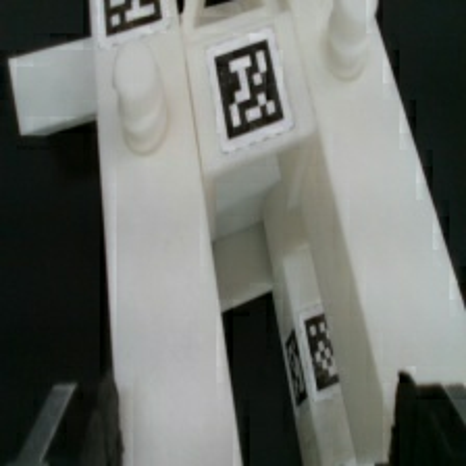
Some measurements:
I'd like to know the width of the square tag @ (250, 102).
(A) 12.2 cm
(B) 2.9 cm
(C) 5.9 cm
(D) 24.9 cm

B

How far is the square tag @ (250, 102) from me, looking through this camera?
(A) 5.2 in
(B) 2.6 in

A

